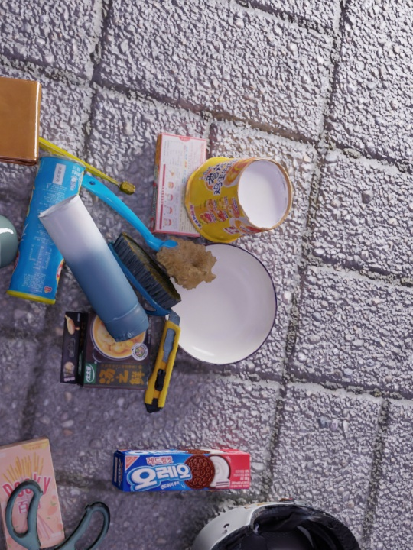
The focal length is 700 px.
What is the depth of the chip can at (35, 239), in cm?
102.4
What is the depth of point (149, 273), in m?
1.02
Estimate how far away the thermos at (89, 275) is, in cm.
98.7
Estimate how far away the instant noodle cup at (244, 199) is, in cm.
107.1
